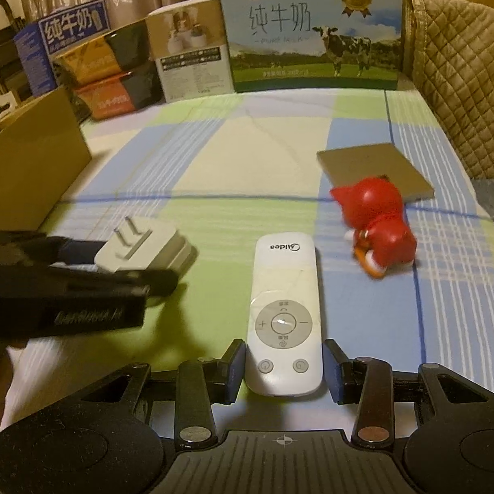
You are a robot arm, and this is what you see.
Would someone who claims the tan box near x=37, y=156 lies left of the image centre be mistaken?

no

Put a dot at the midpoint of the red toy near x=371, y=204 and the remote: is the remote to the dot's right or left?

left

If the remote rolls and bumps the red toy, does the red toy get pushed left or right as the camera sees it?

right

